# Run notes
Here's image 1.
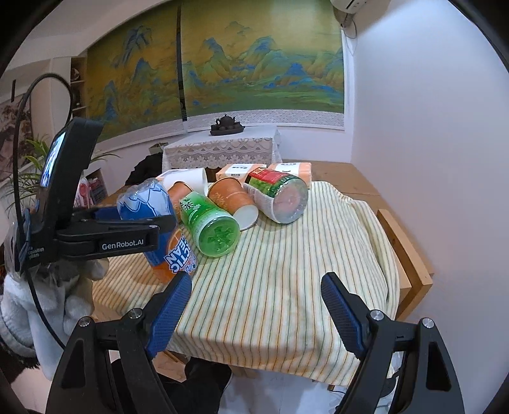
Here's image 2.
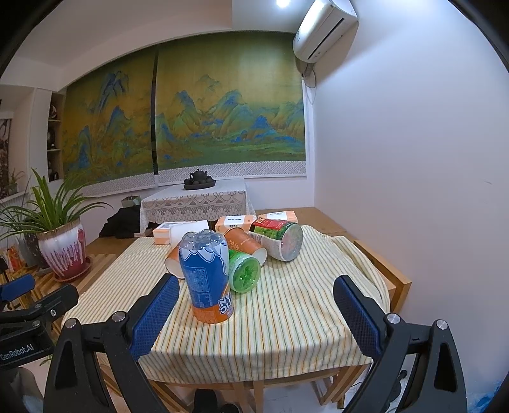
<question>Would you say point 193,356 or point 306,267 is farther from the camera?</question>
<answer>Point 306,267</answer>
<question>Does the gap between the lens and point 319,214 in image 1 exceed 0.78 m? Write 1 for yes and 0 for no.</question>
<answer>0</answer>
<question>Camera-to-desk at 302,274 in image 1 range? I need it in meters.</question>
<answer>0.24 m</answer>
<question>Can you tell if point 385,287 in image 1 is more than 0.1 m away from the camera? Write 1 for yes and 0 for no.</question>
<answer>1</answer>
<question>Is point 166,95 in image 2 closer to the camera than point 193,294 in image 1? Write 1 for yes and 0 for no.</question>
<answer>0</answer>
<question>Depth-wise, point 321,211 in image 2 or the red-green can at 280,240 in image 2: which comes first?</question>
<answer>The red-green can at 280,240 in image 2</answer>
